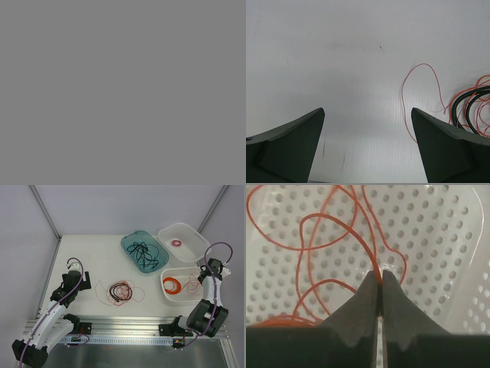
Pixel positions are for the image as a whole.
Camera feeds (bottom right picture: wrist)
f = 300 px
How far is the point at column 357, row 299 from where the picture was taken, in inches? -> 4.1 inches.
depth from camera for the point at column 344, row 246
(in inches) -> 10.0 inches.
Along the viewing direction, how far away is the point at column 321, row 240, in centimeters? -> 25.6 centimeters.
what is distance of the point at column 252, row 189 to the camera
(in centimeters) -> 23.8 centimeters.
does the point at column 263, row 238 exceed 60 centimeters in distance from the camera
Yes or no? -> No.
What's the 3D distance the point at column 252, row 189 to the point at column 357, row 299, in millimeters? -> 178 millimeters.
